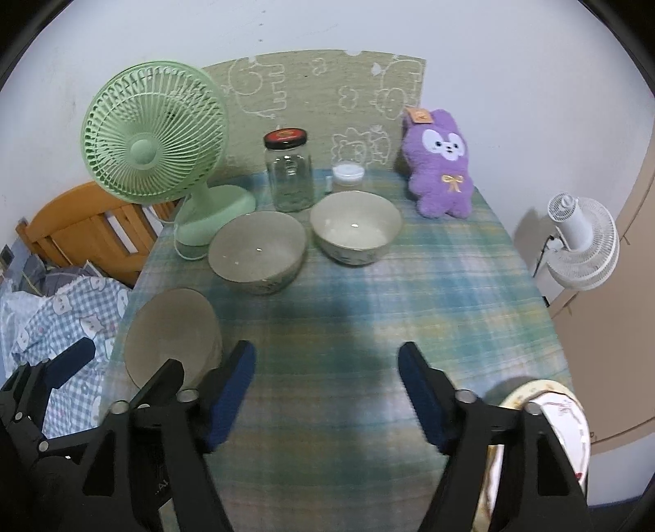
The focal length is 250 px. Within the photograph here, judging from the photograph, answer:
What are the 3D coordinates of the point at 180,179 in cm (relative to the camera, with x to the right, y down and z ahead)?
(-19.2, -13.3, 27.4)

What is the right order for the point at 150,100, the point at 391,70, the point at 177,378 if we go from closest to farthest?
the point at 177,378 < the point at 150,100 < the point at 391,70

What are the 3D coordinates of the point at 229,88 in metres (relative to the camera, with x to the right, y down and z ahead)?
(-0.183, -0.364, 0.350)

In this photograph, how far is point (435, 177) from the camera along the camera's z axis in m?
0.388

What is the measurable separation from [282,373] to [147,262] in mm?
330

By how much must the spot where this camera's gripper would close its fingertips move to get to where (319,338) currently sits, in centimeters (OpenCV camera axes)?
(-0.9, 3.3, 16.8)

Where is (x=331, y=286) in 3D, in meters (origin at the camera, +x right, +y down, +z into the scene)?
(0.008, 0.008, 0.344)

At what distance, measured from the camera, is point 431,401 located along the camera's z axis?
0.075 meters

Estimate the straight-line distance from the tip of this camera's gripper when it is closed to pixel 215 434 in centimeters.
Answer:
7.5

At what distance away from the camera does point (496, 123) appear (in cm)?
39.1

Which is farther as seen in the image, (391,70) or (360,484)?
(391,70)

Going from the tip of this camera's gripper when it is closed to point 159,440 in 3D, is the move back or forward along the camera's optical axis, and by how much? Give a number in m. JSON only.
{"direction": "back", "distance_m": 0.063}

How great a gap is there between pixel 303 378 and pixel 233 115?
1.583ft

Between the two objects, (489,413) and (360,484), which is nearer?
(489,413)

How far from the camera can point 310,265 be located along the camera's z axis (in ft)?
1.203

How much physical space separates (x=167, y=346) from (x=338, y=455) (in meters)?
0.227

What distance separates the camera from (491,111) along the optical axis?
37.0 centimetres

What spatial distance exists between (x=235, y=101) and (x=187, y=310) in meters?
0.399

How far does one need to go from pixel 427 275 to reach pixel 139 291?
18.29 inches

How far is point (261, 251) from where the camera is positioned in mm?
345

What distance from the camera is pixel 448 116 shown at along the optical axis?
1.247 ft

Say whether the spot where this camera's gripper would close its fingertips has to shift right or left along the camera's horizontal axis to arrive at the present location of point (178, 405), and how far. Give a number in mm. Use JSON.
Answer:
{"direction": "left", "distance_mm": 50}

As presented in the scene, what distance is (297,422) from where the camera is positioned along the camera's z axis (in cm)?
23.6

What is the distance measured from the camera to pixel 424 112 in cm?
37.9

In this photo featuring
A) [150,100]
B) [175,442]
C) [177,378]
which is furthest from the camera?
[150,100]

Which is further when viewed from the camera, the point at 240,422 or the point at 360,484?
the point at 240,422

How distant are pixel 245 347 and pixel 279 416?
0.579ft
